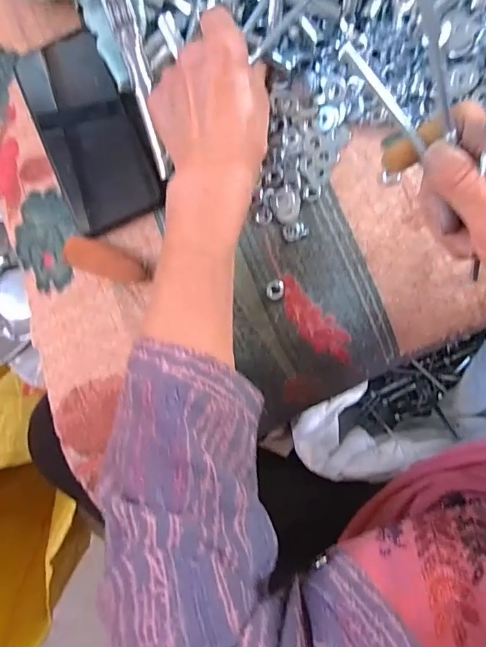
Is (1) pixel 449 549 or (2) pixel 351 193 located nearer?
(1) pixel 449 549

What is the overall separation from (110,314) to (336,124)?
0.235 m

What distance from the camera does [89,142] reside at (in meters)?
0.364

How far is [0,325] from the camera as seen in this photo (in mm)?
491

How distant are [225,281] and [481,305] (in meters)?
0.201

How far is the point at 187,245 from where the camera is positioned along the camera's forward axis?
0.280 meters

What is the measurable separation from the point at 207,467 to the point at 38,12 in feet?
1.281

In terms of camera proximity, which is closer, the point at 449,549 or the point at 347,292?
the point at 449,549

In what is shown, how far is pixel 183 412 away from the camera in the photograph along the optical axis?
0.874 feet

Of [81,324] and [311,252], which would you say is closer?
[311,252]

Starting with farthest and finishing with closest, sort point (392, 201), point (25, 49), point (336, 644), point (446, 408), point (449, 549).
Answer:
point (446, 408) → point (25, 49) → point (392, 201) → point (449, 549) → point (336, 644)

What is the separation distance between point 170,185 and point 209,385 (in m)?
0.132

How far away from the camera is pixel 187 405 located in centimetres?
26.9

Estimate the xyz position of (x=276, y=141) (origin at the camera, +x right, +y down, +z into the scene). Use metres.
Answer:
(0.027, -0.145, 0.341)

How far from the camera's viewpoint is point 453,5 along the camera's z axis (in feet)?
0.939

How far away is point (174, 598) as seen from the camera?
0.743 ft

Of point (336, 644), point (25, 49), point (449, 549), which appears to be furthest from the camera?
point (25, 49)

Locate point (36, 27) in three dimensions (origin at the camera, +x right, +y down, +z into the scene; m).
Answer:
(-0.174, -0.253, 0.374)

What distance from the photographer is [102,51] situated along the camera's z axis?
351mm

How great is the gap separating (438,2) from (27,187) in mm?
359

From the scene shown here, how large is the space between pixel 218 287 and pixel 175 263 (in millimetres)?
31

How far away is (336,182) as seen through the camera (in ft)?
1.111

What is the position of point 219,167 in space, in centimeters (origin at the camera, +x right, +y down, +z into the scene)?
(-1.4, -10.1, 28.1)
